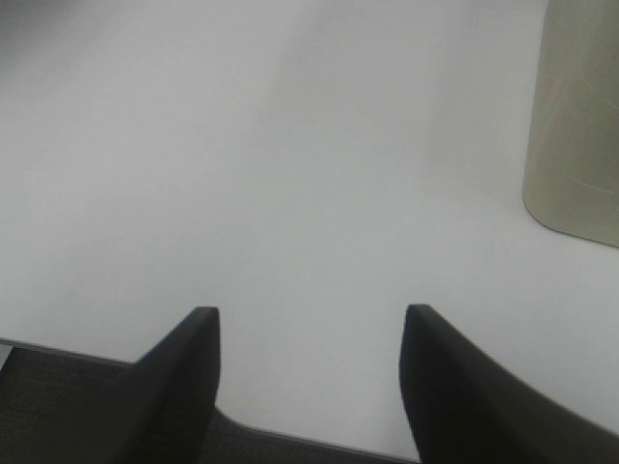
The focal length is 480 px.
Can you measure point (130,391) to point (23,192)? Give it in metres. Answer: about 0.39 meters
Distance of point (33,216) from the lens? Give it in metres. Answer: about 0.39 meters
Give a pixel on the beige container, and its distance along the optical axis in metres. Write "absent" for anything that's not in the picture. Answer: (574,116), 0.30 meters
